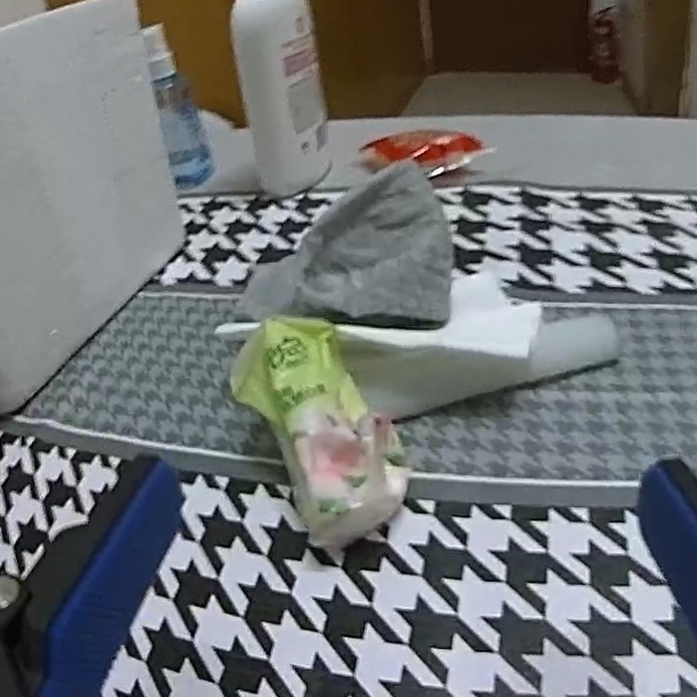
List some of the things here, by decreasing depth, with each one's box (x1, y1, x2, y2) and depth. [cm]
- red fire extinguisher: [591, 8, 621, 84]; 335.0 cm
- clear blue bottle: [142, 25, 215, 190]; 45.1 cm
- red snack packet: [361, 128, 488, 175]; 39.3 cm
- gray cloth: [242, 161, 453, 328]; 24.8 cm
- white paper roll: [344, 315, 619, 420]; 22.0 cm

